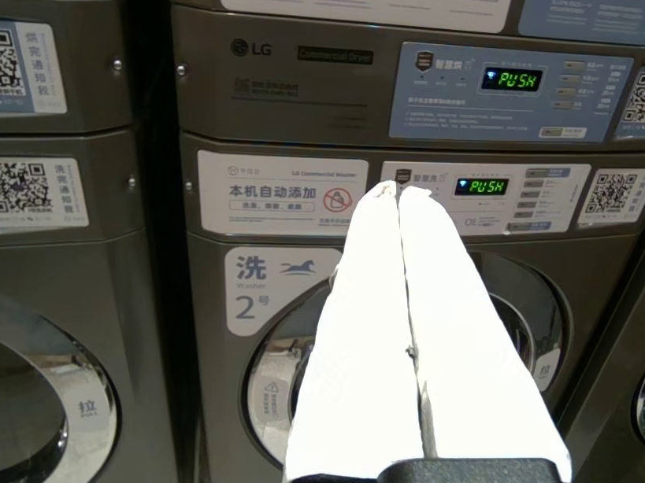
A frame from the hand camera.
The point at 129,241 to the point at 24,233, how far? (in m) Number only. 0.112
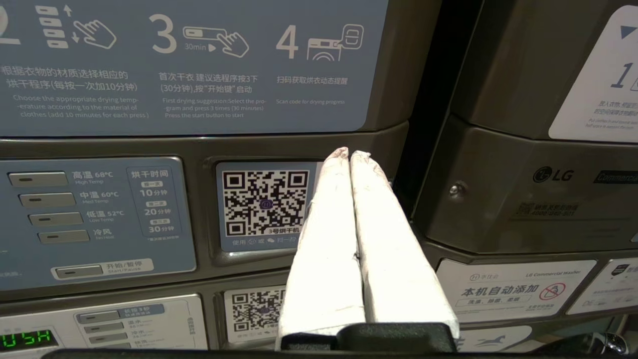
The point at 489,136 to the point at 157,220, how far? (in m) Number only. 0.265
